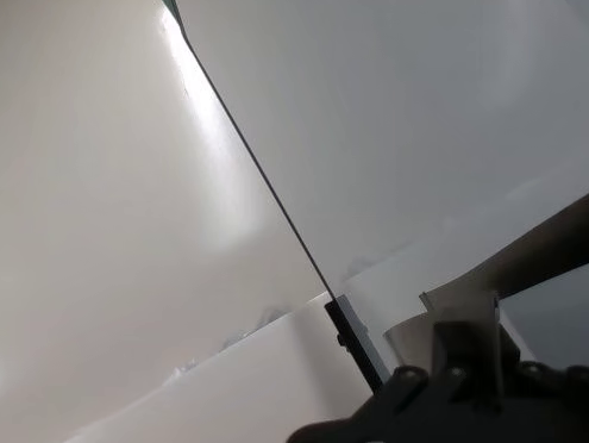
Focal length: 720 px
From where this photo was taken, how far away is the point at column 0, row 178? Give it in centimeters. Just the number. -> 146.7
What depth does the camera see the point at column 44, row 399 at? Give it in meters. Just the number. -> 1.277
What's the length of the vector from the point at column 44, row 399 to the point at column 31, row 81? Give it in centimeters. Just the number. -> 68.2
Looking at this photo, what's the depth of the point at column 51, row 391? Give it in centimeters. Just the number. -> 128.0
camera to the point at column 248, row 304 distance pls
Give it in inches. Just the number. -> 50.5
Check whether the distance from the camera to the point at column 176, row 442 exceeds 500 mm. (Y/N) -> Y
